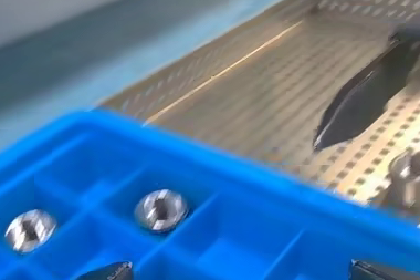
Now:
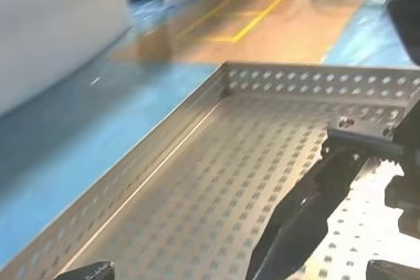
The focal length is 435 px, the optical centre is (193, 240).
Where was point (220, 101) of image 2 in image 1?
[307, 16]
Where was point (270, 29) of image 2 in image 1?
out of view
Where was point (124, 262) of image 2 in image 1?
[194, 124]
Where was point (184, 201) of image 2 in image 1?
[253, 89]
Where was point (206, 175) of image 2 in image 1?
[277, 72]
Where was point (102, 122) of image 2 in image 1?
[195, 20]
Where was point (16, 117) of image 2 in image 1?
[120, 7]
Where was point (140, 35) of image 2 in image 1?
out of view
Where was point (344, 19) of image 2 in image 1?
out of view
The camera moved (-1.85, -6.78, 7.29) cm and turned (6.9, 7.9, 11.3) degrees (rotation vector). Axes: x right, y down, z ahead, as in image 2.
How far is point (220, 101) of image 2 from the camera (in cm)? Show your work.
Same point in image 1: (307, 16)
Lens distortion: too large to triangulate
Depth ≈ 52.0 cm
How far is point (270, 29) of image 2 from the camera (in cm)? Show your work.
Same point in image 1: out of view, so can't triangulate
Depth ≈ 69.5 cm
